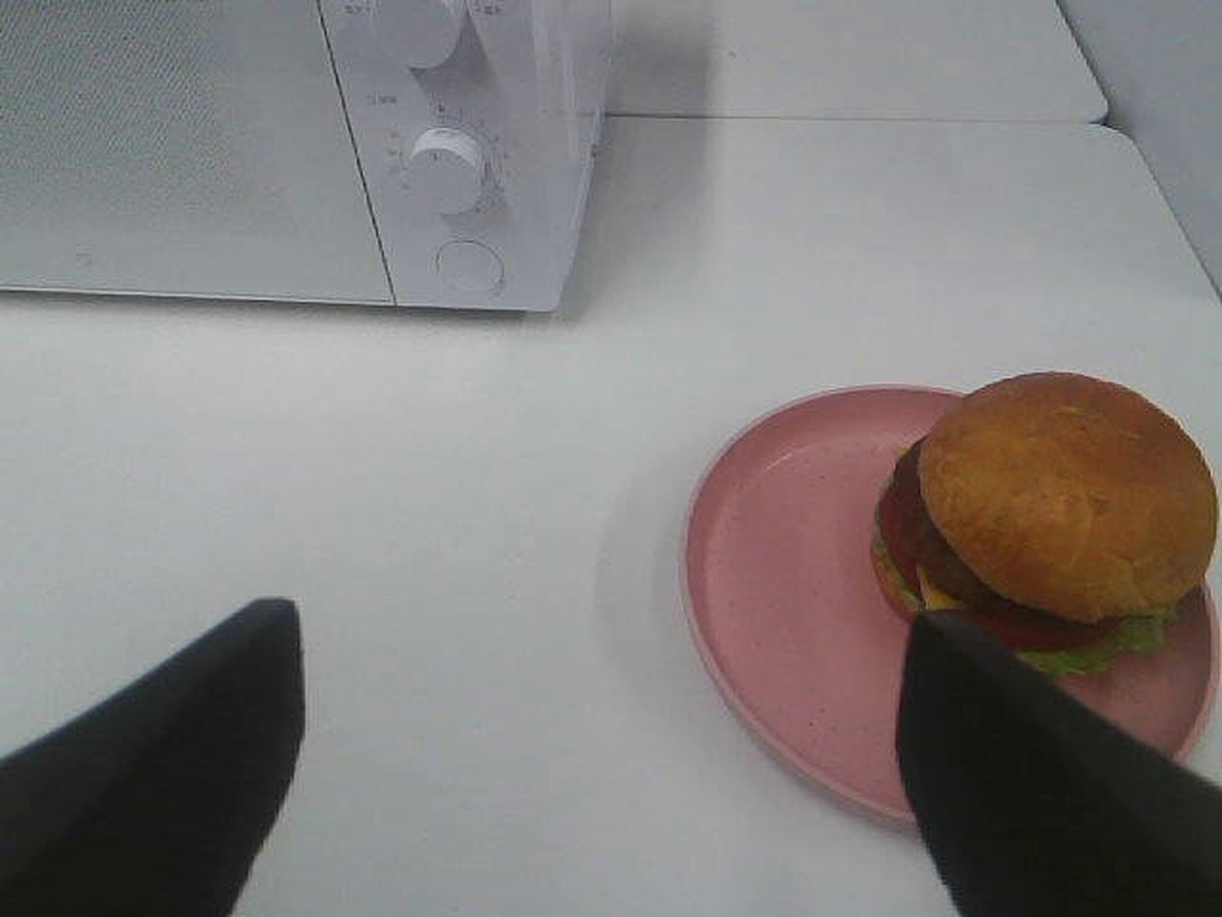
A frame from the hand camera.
**If the true camera distance of the burger were mistakenly recorded as the distance of the round button near 468,266, would the recorded value for the round button near 468,266 be too high or too low?**
too low

**Which direction should the burger be nudged, left or right, to bring it sideways toward the round button near 468,266 in the picture?**
left

**In top-left-origin pixel coordinates, is the y of the round button near 468,266 minus the y of the burger negative or positive?**
negative

**Suppose an object were set at the exact midpoint of the burger and the round button near 468,266. Would it show up left of the burger in the image?**
yes

**Sorting items by how far they are from the camera, closest first, does the burger come after the round button near 468,266?**
no

